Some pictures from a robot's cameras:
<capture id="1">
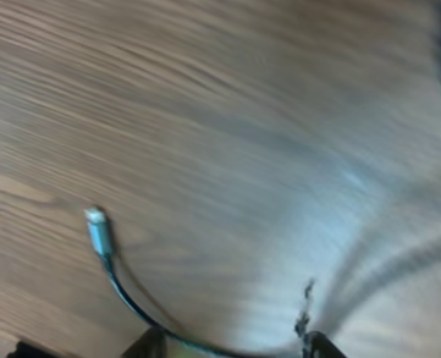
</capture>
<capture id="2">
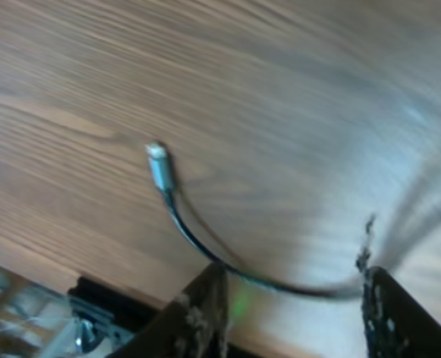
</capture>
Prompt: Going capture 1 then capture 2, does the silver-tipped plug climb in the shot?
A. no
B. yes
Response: B

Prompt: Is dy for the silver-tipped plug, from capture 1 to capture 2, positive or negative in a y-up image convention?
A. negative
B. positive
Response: B

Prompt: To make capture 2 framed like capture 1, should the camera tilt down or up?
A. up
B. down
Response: A

